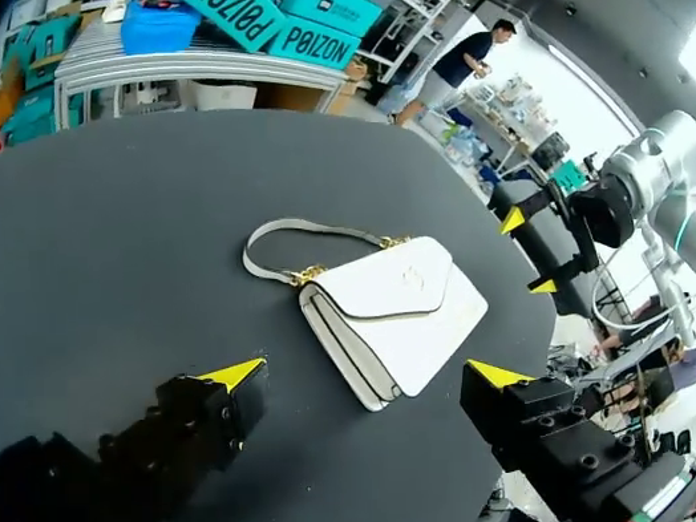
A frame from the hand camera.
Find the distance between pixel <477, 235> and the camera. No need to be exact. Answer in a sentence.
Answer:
The range from the camera to pixel <477, 235> is 23 in.
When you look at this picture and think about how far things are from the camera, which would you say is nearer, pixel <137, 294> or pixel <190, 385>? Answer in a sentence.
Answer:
Comparing pixel <137, 294> and pixel <190, 385>, the smaller distance from the camera belongs to pixel <190, 385>.
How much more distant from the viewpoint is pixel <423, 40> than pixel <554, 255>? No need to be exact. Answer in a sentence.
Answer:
Relative to pixel <554, 255>, pixel <423, 40> is further back by 79 in.
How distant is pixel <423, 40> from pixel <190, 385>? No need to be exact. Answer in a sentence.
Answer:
distance from pixel <190, 385> to pixel <423, 40> is roughly 171 in
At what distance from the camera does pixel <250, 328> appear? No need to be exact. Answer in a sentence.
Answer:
Pixel <250, 328> lies at roughly 9 in from the camera.
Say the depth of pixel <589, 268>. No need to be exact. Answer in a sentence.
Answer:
In camera coordinates, pixel <589, 268> has a depth of 11 in.
